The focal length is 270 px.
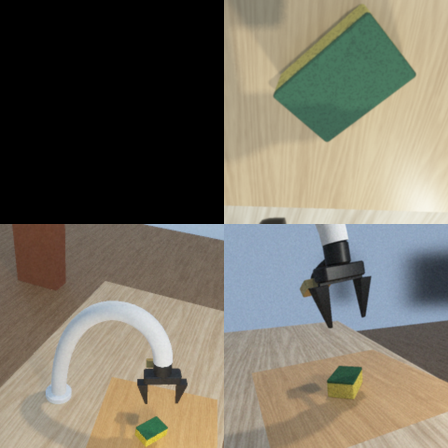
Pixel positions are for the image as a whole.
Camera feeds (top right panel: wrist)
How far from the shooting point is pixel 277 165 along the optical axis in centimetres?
27.7

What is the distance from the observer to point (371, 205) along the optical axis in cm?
31.1

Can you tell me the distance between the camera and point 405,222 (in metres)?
0.33

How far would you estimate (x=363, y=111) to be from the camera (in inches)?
8.00

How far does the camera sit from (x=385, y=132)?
0.26 m

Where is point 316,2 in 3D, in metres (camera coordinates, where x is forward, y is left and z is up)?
(0.200, 0.013, 0.080)

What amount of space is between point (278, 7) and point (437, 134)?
18.3 cm

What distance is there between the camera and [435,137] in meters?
0.27

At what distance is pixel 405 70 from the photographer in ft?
0.61

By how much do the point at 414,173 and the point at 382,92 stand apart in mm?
133

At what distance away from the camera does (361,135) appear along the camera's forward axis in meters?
0.26

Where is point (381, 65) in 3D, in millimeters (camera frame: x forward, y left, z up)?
(185, -31, 32)

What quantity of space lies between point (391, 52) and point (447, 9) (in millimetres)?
67

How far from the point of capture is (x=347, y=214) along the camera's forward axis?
0.32 m

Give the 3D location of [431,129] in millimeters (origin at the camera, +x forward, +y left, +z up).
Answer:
(261, -93, -17)
